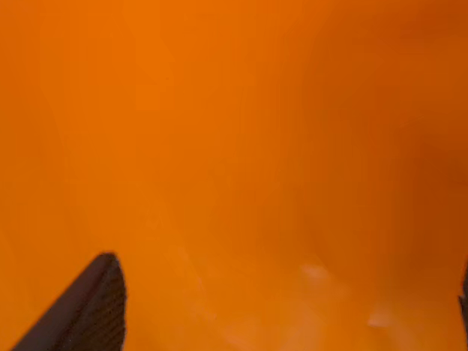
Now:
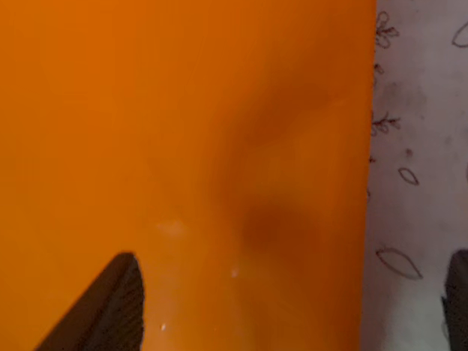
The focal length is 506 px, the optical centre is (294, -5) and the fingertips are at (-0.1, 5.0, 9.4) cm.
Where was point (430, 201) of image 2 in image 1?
out of view
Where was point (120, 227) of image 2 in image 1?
[269, 265]
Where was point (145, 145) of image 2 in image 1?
[301, 194]
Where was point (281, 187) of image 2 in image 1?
[418, 250]
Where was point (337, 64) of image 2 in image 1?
out of view
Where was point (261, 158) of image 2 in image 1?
[401, 222]
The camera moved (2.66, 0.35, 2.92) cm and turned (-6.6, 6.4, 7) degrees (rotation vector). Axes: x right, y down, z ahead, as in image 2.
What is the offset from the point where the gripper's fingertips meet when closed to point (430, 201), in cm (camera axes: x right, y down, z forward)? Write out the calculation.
Match in image 1: out of view, so can't triangulate
Estimated depth ~ 11.0 cm
Right of the camera ~ 3.0 cm
Down from the camera ~ 4.2 cm
From the fingertips = (right, down, depth) - fingertips = (3.0, 4.2, 11.0) - (-0.1, 5.0, 9.4) = (3.1, -0.8, 1.6) cm
Between the fingers? no
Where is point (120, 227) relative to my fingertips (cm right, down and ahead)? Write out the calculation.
Match in image 1: (269, 265)
Lens distortion: small
Without the rotation = (269, 265) rotated by (6.6, -6.4, -7) degrees = (243, 200)
Disparity in x = 243 - 120 = 123 px
Pixels from centre = 243 - 294 = -51 px
Depth = (focal length * move right - pixels from centre * move ahead) / disparity = (506 * 2.66 - (-51) * 2.92) / 123 = (1345.96 - (-148.92)) / 123 = 1494.88 / 123 = 12.2 cm
Right of the camera ~ -4.2 cm
Down from the camera ~ 5.2 cm
From the fingertips = (right, down, depth) - fingertips = (-4.2, 5.2, 12.2) - (-0.1, 5.0, 9.4) = (-4.1, 0.2, 2.8) cm
Between the fingers? no
